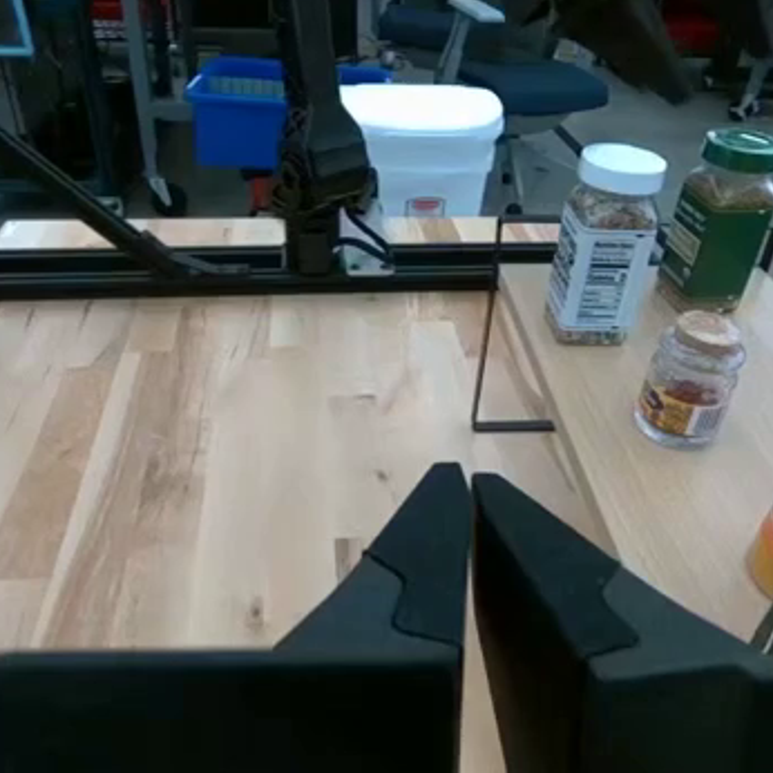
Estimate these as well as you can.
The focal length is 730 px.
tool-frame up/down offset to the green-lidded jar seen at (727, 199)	up by 0.4cm
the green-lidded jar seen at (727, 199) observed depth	42.3cm
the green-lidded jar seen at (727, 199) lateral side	right
